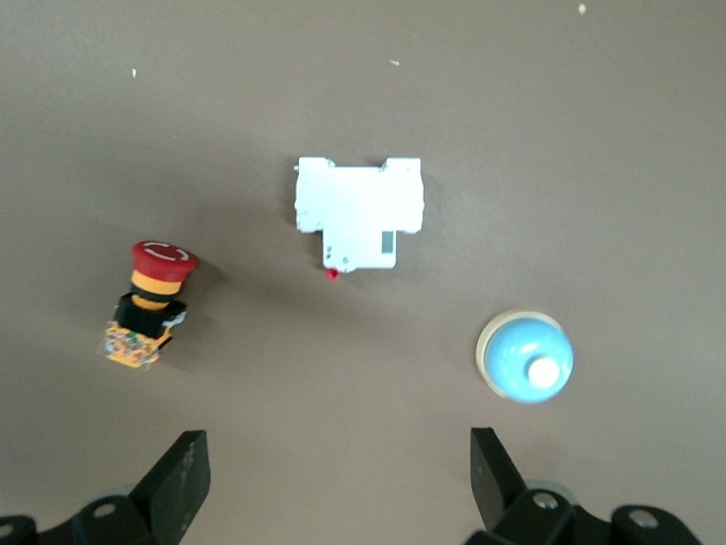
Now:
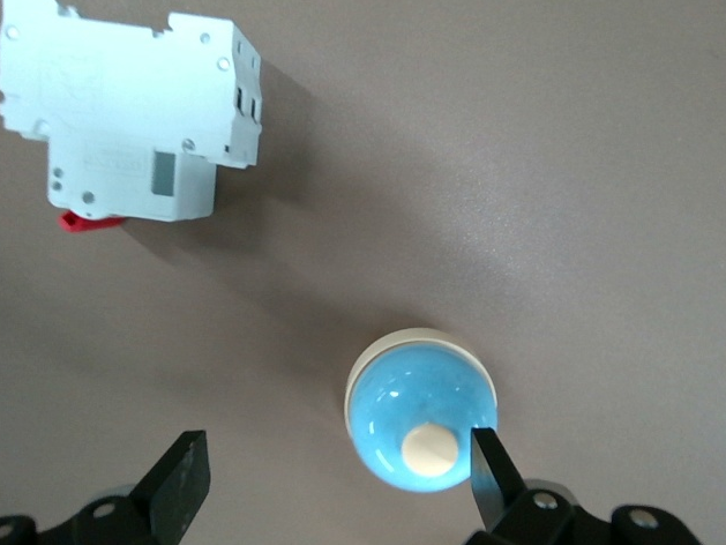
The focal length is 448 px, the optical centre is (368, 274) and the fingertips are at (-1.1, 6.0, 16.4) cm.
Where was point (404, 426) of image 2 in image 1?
[525, 362]
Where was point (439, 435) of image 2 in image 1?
[546, 363]
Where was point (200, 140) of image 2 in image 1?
[407, 222]
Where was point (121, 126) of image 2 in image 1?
[364, 220]
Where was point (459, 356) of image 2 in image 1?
[545, 320]
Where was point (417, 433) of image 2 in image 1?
[534, 364]
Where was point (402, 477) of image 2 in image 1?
[526, 392]
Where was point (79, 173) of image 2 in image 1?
[341, 248]
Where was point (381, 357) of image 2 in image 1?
[499, 327]
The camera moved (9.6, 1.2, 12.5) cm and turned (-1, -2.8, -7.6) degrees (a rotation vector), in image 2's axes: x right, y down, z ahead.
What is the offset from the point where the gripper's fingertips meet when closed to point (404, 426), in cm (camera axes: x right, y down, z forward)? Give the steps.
Same point in image 1: (525, 362)
Lens distortion: small
Corrected for the turn = (525, 362) rotated by (1, 2.8, 7.6) degrees = (537, 377)
Parallax in x = 537 − 404 = 133 px
Pixels from centre = 537 − 368 = 169 px
Depth = (focal length × move right − pixels from centre × move ahead) / parallax = (448 × 9.6 − 169 × 12.5) / 133 = (4300.8 − 2112.5) / 133 = 2188.3 / 133 = 16.5 cm
Right of the camera = (x − centre x) × depth / focal length = (404 − 368) × 16.5 / 448 = 1.3 cm
Down from the camera = (y − centre y) × depth / focal length = (426 − 274) × 16.5 / 448 = 5.6 cm
From the fingertips = (right, down, depth) − fingertips = (1.3, 5.6, 16.5) − (-1.1, 6.0, 16.4) = (2.4, -0.4, 0.1) cm
Would the fingertips close on that exact spot? maybe
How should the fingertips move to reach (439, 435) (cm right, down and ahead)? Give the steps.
Same point in image 1: (546, 363)
Lens distortion: small
Corrected for the turn = (546, 363) rotated by (1, 2.8, 7.6) degrees = (558, 381)
Parallax in x = 558 − 439 = 119 px
Pixels from centre = 558 − 368 = 190 px
Depth = (focal length × move right − pixels from centre × move ahead) / parallax = (448 × 9.6 − 190 × 12.5) / 119 = (4300.8 − 2375) / 119 = 1925.8 / 119 = 16.2 cm
Right of the camera = (x − centre x) × depth / focal length = (439 − 368) × 16.2 / 448 = 2.6 cm
Down from the camera = (y − centre y) × depth / focal length = (435 − 274) × 16.2 / 448 = 5.8 cm
From the fingertips = (right, down, depth) − fingertips = (2.6, 5.8, 16.2) − (-1.1, 6.0, 16.4) = (3.7, -0.2, -0.2) cm
Would the fingertips close on that exact spot? maybe
